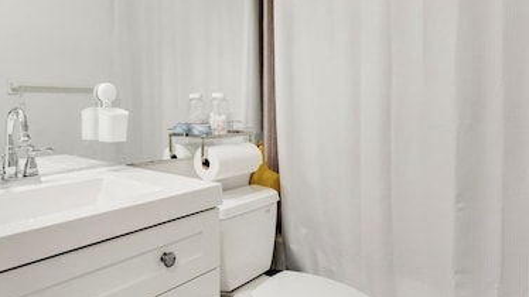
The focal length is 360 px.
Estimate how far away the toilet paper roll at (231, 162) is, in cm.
143.8
